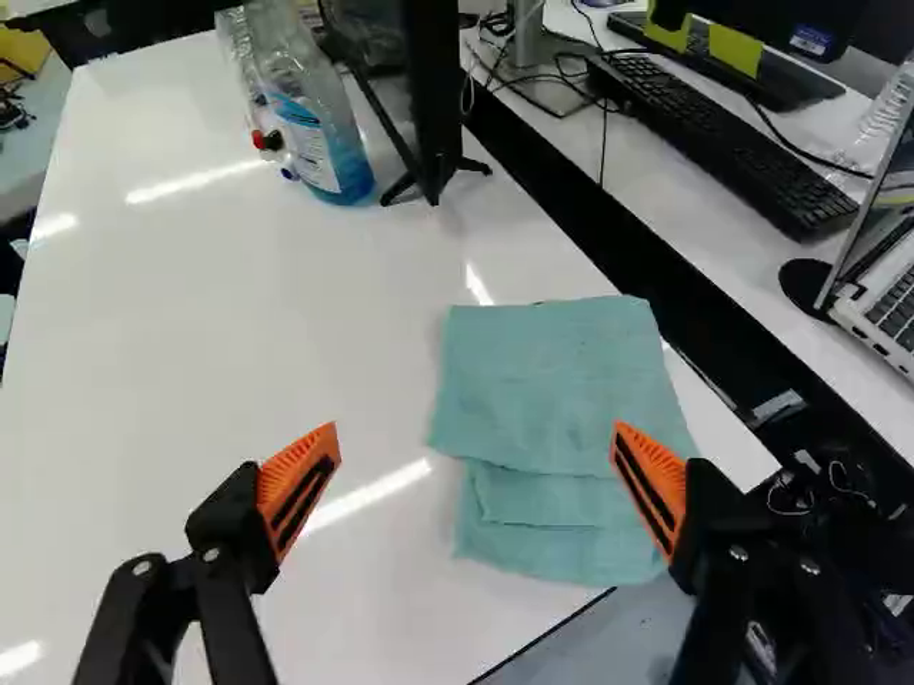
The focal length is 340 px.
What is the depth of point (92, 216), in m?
0.41
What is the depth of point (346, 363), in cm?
31.1
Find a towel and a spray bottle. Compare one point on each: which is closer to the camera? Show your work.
Towel: at (550, 386), depth ~ 26.3 cm
Spray bottle: at (336, 144), depth ~ 36.2 cm
Comparison: 26.3 < 36.2
Closer: towel
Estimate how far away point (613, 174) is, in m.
0.44
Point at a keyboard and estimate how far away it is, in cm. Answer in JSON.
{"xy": [729, 144], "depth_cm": 42.9}
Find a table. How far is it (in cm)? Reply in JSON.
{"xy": [213, 328], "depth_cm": 32.9}
